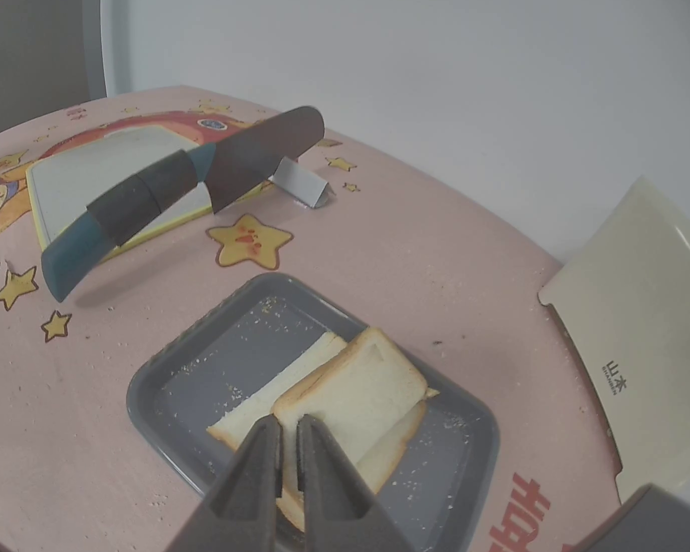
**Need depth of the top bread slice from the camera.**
About 10 centimetres.

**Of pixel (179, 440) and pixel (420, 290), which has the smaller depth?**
Pixel (179, 440).

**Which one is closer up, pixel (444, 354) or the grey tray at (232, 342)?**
The grey tray at (232, 342).

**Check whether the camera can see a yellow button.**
No.

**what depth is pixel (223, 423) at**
About 9 centimetres.

